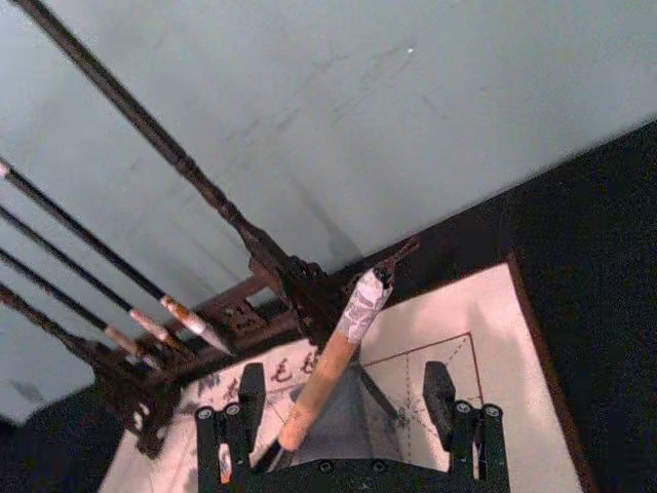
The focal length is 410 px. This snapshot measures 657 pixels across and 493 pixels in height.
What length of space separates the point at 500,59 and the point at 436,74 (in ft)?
0.159

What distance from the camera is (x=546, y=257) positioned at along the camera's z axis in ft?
0.968

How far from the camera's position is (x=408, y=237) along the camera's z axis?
16.91 inches

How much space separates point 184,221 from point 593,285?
0.389 m

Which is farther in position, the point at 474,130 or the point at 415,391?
the point at 474,130

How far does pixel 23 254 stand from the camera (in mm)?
523

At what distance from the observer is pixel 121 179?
1.401 ft

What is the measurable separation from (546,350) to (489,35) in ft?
0.756

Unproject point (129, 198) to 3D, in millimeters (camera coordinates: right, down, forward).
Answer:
(-216, -53, 443)

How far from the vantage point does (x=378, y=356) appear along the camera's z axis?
1.078 ft

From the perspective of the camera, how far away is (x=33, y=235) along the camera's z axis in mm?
306

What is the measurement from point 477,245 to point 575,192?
0.281ft

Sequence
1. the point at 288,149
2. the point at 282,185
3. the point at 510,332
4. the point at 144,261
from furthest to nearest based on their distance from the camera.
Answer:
the point at 144,261 > the point at 282,185 > the point at 288,149 > the point at 510,332

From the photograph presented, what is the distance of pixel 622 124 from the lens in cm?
33.1

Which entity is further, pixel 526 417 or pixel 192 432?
pixel 192 432

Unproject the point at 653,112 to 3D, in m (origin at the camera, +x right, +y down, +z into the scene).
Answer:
(0.263, -0.108, 0.322)

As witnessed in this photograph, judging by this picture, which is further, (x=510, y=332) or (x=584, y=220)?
(x=584, y=220)

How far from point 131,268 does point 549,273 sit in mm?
312

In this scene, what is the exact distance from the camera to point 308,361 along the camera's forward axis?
37.7 centimetres

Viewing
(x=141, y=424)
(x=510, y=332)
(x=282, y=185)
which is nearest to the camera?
(x=510, y=332)

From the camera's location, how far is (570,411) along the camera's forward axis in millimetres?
216

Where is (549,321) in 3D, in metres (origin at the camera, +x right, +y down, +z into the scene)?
(0.144, 0.048, 0.258)

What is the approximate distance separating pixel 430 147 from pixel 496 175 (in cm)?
6.8
